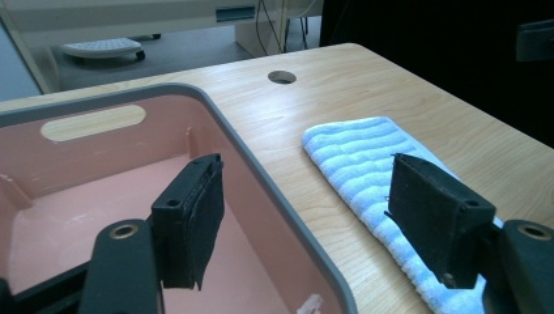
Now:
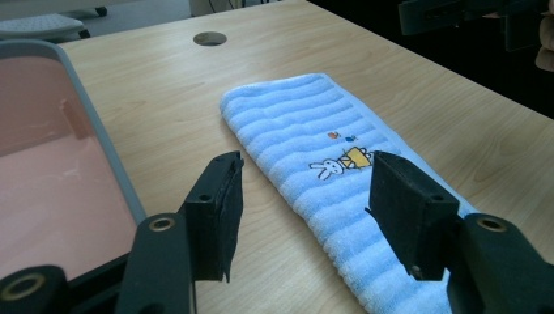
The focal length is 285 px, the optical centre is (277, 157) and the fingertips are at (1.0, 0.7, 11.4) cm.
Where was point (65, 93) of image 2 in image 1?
[198, 123]
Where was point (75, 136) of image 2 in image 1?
[188, 155]
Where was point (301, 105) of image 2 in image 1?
[371, 144]
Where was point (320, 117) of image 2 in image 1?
[388, 156]
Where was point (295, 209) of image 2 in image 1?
[376, 234]
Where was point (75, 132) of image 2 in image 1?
[189, 152]
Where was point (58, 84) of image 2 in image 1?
[193, 116]
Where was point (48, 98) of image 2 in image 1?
[179, 125]
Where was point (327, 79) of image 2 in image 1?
[391, 122]
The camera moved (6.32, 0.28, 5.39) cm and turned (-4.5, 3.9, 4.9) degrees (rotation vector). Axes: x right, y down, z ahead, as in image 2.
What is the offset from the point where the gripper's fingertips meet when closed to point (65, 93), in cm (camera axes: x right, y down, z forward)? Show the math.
Match in image 1: (198, 123)
Lens distortion: small
Corrected for the turn = (198, 123) rotated by (4.5, -3.9, -4.9) degrees = (172, 107)
Disparity in x = 172 - 65 = 107 px
Pixels from centre = 172 - 277 = -105 px
Depth = (focal length × move right - pixels from centre × move ahead) / disparity = (285 × 6.32 - (-105) × 5.39) / 107 = (1801.2 - (-565.95)) / 107 = 2367.15 / 107 = 22.1 cm
Right of the camera ≈ -16.6 cm
Down from the camera ≈ -5.0 cm
Offset = (right, down, depth) - fingertips = (-16.6, -5.0, 22.1) - (1.0, 0.7, 11.4) = (-17.6, -5.7, 10.7) cm
Would the fingertips close on that exact spot? no
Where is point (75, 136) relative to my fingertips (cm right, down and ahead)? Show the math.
Match in image 1: (188, 155)
Lens distortion: small
Corrected for the turn = (188, 155) rotated by (4.5, -3.9, -4.9) degrees = (165, 141)
Disparity in x = 165 - 75 = 90 px
Pixels from centre = 165 - 277 = -112 px
Depth = (focal length × move right - pixels from centre × move ahead) / disparity = (285 × 6.32 - (-112) × 5.39) / 90 = (1801.2 - (-603.68)) / 90 = 2404.88 / 90 = 26.7 cm
Right of the camera ≈ -19.2 cm
Down from the camera ≈ -1.9 cm
Offset = (right, down, depth) - fingertips = (-19.2, -1.9, 26.7) - (1.0, 0.7, 11.4) = (-20.2, -2.6, 15.3) cm
Would the fingertips close on that exact spot? no
